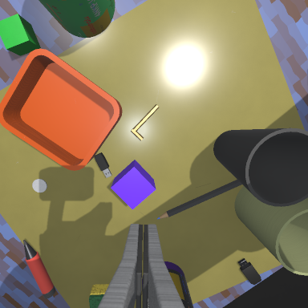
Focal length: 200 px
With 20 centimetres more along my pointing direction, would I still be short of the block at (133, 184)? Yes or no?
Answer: no
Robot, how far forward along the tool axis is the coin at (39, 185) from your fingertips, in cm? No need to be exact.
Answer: It's 16 centimetres.
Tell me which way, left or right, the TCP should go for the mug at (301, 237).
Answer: I'm going with right.
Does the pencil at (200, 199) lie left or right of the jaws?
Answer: For the pencil at (200, 199), it's right.
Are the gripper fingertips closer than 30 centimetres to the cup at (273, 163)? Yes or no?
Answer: yes
